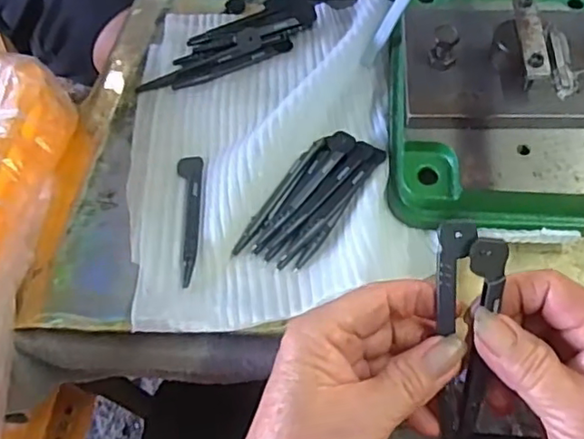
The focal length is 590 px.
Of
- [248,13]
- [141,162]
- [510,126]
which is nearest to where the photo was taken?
[510,126]

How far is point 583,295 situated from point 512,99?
16.3 centimetres

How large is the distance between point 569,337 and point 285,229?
7.39 inches

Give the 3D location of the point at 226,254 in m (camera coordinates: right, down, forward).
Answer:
(-0.038, 0.020, 0.379)

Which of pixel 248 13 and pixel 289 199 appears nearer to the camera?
pixel 289 199

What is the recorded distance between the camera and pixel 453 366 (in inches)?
9.83

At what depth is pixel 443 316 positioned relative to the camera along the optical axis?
25.5cm

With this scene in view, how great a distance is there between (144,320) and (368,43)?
0.846 ft

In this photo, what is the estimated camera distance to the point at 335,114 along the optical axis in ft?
1.389

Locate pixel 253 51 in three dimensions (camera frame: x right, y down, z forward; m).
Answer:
(-0.028, -0.129, 0.450)

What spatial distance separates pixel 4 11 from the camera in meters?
0.728

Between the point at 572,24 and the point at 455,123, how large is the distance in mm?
121

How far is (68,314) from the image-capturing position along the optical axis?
1.210 feet

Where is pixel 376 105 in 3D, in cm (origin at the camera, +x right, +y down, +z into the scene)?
(6.3, -8.4, 42.3)

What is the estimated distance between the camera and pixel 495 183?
1.127 feet

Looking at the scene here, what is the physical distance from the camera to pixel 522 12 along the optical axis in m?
0.357

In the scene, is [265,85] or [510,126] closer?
[510,126]

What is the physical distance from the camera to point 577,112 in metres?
0.346

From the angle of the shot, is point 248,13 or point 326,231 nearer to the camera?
point 326,231

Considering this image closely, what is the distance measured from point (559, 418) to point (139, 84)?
1.201 feet

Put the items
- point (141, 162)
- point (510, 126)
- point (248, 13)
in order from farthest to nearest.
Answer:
point (248, 13), point (141, 162), point (510, 126)

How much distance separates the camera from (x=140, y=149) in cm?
42.4

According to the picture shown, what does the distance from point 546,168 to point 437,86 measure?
86 millimetres
